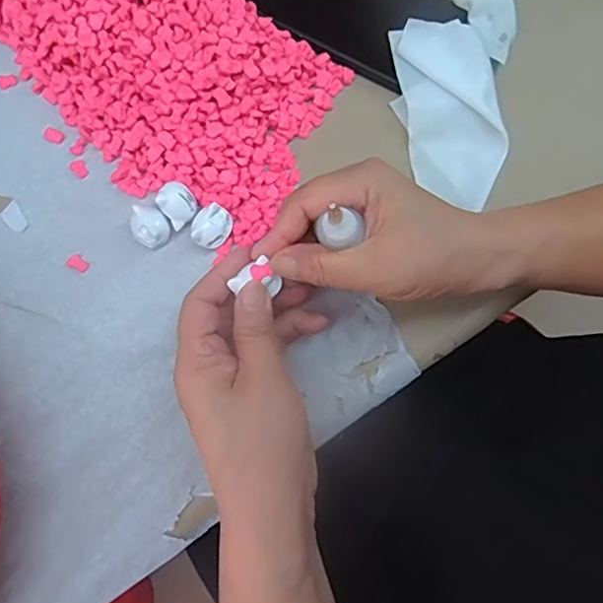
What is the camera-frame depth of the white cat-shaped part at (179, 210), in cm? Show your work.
Edges: (162, 186), (190, 222)
True span across the line of sight ≈ 2.7 cm
Apparent span = sqrt((190 - 162)^2 + (222 - 186)^2) = 46 px
Focal length ≈ 550 px
Distance = focal length * true span / apparent span = 550 * 2.7 / 46 = 32.3 cm
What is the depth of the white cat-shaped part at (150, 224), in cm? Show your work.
Edges: (150, 206), (150, 250)
True span across the line of sight ≈ 2.6 cm
Apparent span = 250 - 206 = 44 px
Distance = focal length * true span / apparent span = 550 * 2.6 / 44 = 32.5 cm
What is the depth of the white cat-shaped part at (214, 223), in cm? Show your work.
Edges: (224, 208), (198, 246)
True span across the line of sight ≈ 2.7 cm
Apparent span = sqrt((224 - 198)^2 + (246 - 208)^2) = 46 px
Distance = focal length * true span / apparent span = 550 * 2.7 / 46 = 32.3 cm
